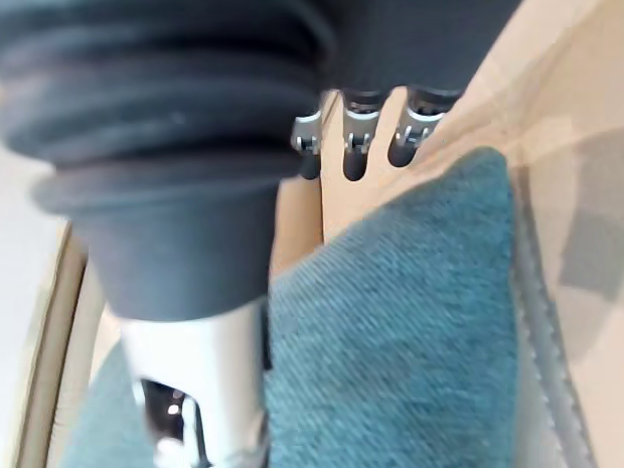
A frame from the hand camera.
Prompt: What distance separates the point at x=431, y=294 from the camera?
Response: 4.4 inches.

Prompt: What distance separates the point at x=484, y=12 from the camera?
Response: 2.7 inches.

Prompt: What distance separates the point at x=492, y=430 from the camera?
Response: 4.1 inches.

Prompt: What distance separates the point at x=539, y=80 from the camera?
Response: 4.6 inches.

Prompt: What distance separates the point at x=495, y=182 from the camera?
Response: 5.1 inches.

